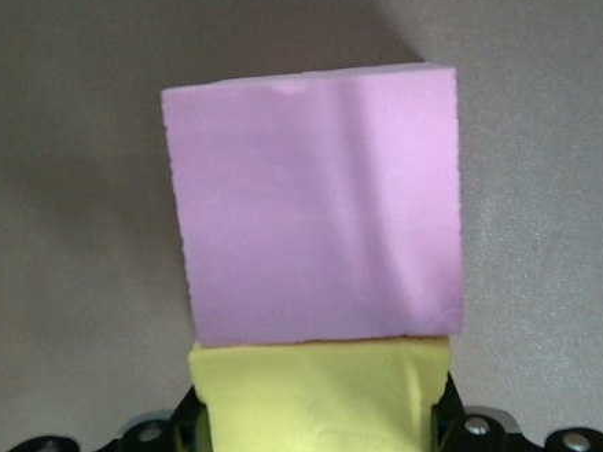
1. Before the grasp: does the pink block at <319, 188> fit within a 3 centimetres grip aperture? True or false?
False.
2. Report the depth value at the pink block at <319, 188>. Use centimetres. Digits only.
11.7
